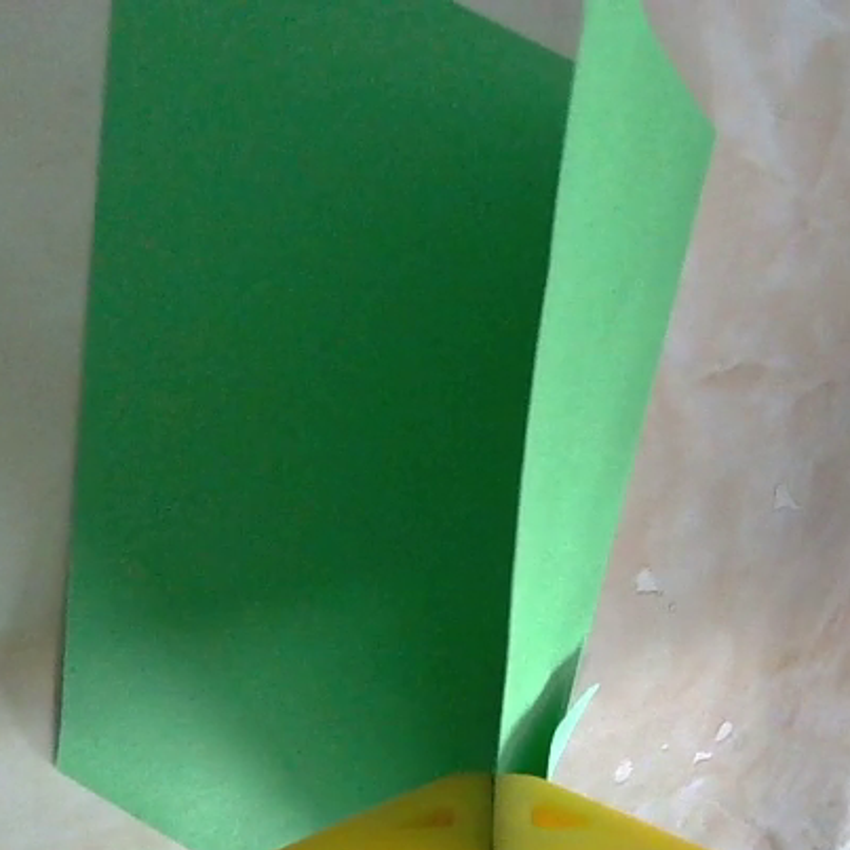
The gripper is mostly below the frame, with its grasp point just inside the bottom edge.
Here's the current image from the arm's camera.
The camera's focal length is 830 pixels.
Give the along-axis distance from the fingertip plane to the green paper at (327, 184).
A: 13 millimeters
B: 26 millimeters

B

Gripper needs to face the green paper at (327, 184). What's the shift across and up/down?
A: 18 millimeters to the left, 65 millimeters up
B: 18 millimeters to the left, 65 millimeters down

A

